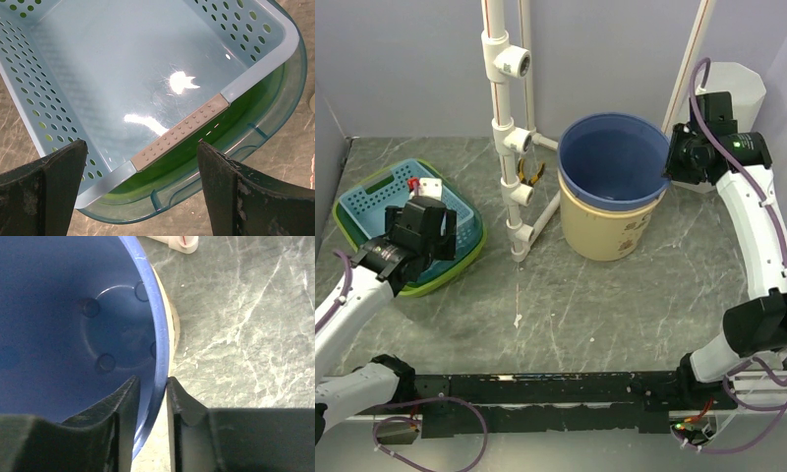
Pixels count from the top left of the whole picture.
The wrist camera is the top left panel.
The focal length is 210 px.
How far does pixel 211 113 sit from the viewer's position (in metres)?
0.146

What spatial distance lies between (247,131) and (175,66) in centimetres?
12.1

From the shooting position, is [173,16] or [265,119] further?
[173,16]

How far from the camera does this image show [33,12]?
29.7 centimetres

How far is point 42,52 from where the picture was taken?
0.976 feet

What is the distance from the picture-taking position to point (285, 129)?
0.947 feet

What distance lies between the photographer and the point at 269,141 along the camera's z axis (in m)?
0.292

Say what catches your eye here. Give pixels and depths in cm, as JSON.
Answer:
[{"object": "green tray", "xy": [246, 122], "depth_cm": 17.3}]

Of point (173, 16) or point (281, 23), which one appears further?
point (173, 16)

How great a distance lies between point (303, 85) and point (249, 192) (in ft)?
0.418

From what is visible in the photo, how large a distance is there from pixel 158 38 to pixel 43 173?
8.57 inches

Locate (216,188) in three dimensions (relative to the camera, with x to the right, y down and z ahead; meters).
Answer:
(0.029, 0.035, 0.107)

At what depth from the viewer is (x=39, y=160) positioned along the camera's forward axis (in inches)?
3.89

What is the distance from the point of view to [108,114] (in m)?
0.257

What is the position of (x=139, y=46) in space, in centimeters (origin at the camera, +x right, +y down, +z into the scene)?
(-2.3, -9.0, 26.6)

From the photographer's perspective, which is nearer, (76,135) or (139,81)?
(76,135)

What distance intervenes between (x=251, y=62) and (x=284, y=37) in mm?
70

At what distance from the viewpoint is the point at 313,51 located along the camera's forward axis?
11.16 inches
